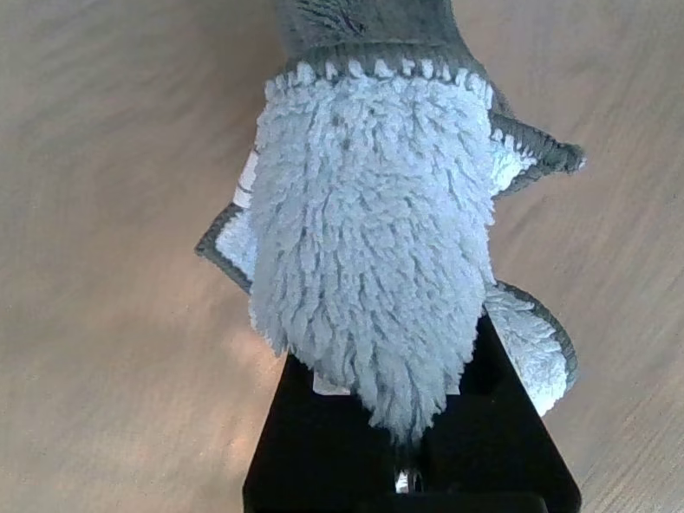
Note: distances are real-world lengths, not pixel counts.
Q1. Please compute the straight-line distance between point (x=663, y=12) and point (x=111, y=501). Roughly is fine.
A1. 40 centimetres

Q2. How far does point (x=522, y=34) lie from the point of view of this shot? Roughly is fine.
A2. 28 centimetres

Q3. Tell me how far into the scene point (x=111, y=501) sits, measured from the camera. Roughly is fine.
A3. 32 centimetres

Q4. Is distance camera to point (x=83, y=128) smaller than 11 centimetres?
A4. nope

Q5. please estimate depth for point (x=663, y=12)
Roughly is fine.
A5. 29 centimetres

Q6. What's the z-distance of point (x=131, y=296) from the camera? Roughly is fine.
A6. 27 centimetres

